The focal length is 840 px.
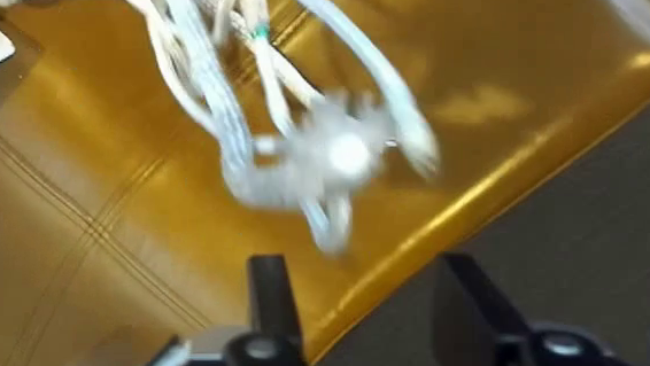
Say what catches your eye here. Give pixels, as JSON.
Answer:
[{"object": "ropes", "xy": [195, 51]}]

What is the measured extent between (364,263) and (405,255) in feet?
0.107

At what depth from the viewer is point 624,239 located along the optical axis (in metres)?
1.514

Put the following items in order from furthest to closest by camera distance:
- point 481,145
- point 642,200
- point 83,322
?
point 642,200 → point 481,145 → point 83,322

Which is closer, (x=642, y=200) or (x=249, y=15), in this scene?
(x=249, y=15)

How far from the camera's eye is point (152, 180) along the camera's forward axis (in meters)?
0.624

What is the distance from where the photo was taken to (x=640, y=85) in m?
0.637

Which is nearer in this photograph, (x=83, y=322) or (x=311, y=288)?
(x=83, y=322)

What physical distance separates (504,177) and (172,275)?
0.261 meters

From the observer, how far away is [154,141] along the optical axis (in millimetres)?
619

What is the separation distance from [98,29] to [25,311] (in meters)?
0.206

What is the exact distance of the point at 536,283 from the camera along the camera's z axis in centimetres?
152.7

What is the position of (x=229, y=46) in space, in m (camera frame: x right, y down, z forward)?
(-0.068, -0.096, 0.594)

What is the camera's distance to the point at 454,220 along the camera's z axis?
2.178 ft

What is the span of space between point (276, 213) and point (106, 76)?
0.542 feet

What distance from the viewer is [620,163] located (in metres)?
1.469

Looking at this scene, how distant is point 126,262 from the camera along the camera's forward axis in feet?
2.014

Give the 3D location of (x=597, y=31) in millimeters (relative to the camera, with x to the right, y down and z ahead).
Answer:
(191, -107, 632)
